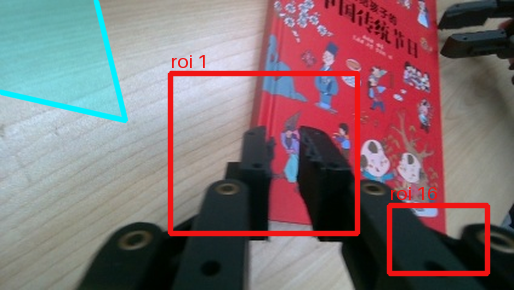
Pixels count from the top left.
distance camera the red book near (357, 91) approx. 0.183 m
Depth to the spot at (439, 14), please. approx. 0.280 m
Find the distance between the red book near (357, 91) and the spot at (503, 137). approx. 0.252 m
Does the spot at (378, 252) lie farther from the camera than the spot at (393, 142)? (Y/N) N
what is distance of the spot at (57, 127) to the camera approx. 0.111 m
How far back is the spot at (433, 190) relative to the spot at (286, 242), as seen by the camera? approx. 0.053 m
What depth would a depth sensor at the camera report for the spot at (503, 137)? approx. 0.306 m
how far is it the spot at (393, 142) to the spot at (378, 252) approx. 0.157 m
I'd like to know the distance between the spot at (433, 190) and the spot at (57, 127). approx. 0.247 m
